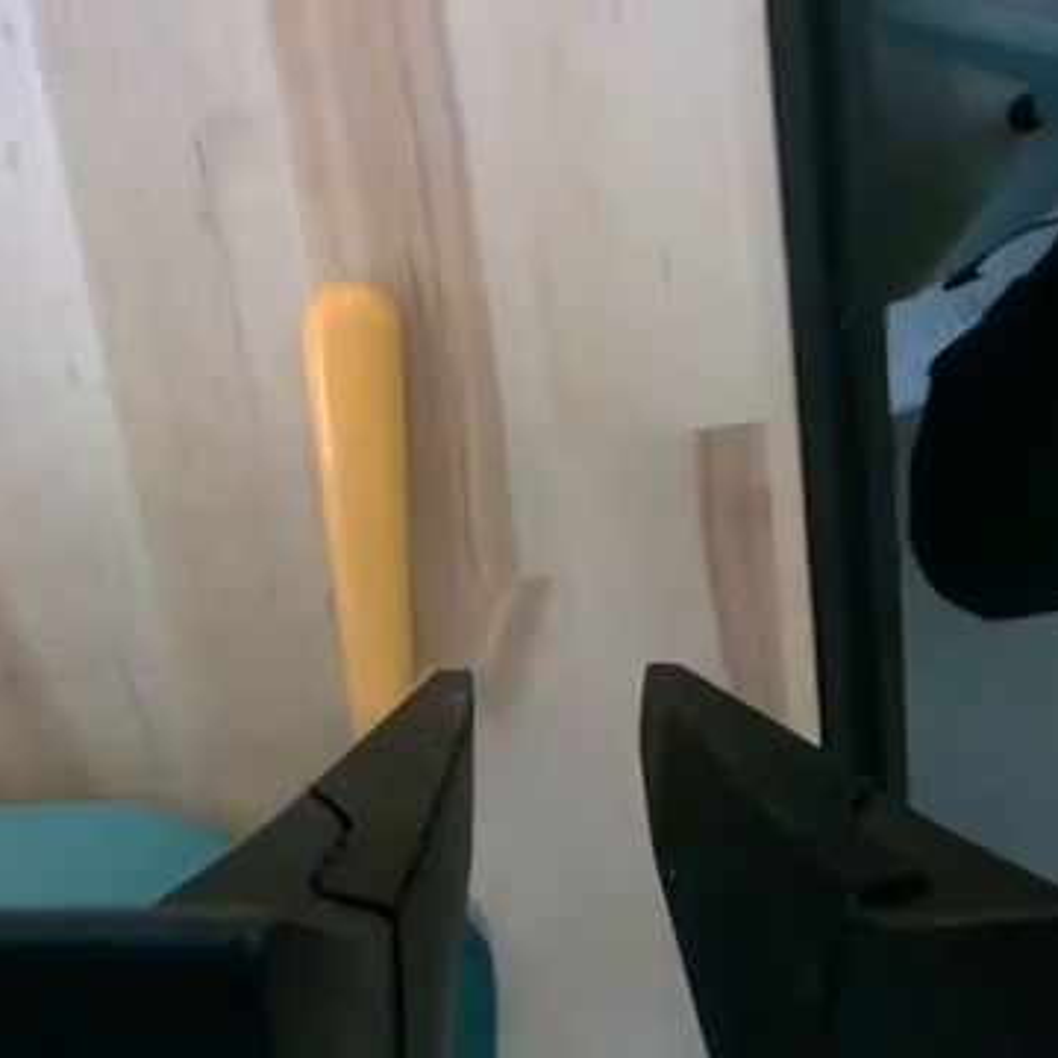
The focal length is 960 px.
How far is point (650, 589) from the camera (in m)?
0.21
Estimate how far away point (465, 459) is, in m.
0.20
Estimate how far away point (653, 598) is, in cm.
21.0
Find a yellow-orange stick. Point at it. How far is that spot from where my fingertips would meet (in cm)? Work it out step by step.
Where the fingertips would meet: at (560, 704), depth: about 11.0 cm
Yellow-orange stick: at (357, 483), depth: about 19.7 cm
Forward = object depth - fingertip depth = 19.7 - 11.0 = 8.7 cm
Right of the fingertips: about -3.4 cm
Down from the fingertips: about -3.0 cm
Total distance = sqrt(forward^2 + right^2 + down^2) = sqrt(8.7^2 + (-3.4)^2 + (-3.0)^2) = 9.8 cm
